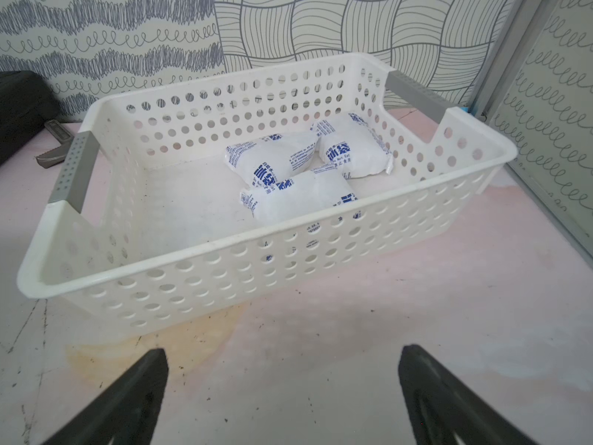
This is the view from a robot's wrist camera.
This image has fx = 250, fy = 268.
Is it an upward or downward move in the gripper's image to point at the white basket at [176, 257]?
up

Relative to the TCP, is the white basket at [176, 257] off to the right?
nope

How far away does the white basket at [176, 257] sit from the point where this was shot? In inches, please. Just the number.
4.9

